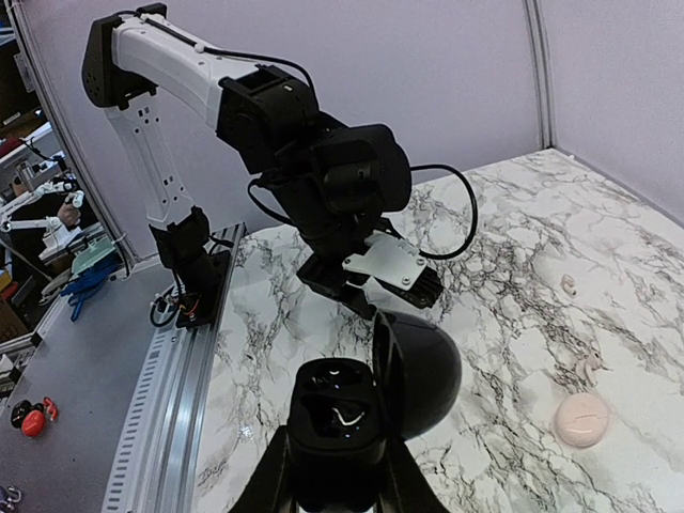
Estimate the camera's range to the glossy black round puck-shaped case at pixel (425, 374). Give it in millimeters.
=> 68 millimeters
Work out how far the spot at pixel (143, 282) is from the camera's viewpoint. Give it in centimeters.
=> 70.3 centimeters
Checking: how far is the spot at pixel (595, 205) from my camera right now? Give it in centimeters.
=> 48.3 centimeters
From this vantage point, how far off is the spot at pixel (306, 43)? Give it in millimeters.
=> 611 millimeters
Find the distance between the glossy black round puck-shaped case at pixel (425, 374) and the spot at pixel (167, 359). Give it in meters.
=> 0.502 meters
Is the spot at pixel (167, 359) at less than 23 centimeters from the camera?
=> no
